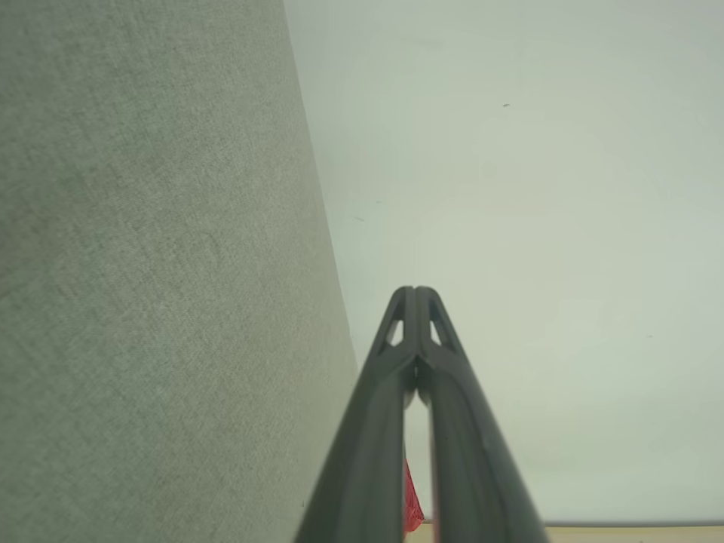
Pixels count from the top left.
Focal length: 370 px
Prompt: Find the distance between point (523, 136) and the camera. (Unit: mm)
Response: It's about 457 mm away.

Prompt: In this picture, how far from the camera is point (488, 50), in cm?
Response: Somewhere near 42.6 cm.

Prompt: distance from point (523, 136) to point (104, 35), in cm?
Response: I'd say 44.0 cm.

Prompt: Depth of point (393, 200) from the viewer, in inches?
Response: 21.1 in, roughly.

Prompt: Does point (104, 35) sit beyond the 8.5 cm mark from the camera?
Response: Yes

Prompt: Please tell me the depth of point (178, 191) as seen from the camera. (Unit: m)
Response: Estimated at 0.200 m.

